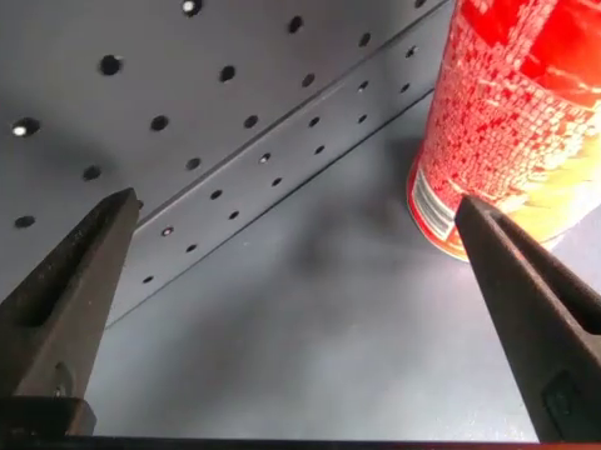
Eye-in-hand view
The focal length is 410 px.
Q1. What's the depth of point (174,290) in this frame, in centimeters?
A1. 19.1 centimeters

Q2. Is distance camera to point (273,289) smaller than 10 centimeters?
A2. No

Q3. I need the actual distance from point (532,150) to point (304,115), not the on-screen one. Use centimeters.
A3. 7.9 centimeters

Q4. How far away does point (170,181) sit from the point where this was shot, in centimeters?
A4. 14.2 centimeters

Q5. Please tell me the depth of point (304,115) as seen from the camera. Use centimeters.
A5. 16.1 centimeters

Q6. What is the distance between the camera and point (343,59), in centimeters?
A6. 15.0 centimeters

